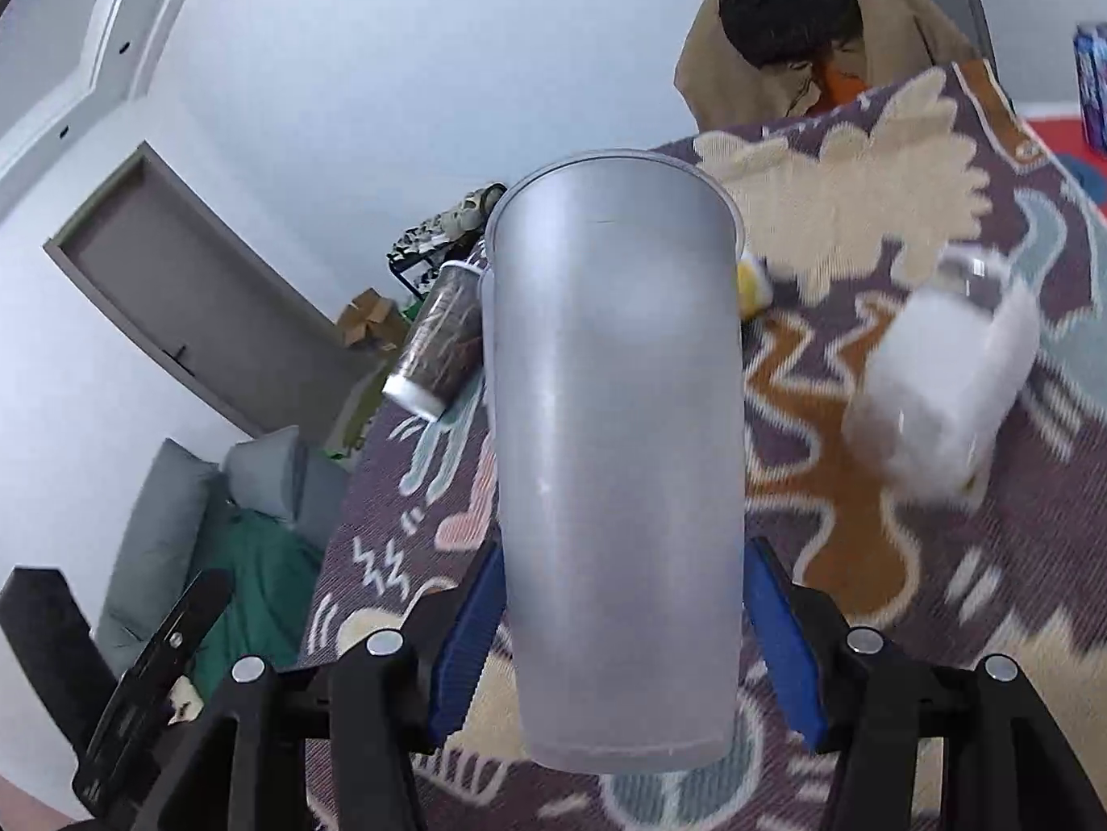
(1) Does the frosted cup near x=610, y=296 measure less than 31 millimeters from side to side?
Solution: No
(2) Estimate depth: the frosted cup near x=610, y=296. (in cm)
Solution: 11 centimeters
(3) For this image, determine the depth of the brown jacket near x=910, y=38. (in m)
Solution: 0.47 meters
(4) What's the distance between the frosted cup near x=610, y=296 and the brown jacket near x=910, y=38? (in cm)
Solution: 76 centimeters
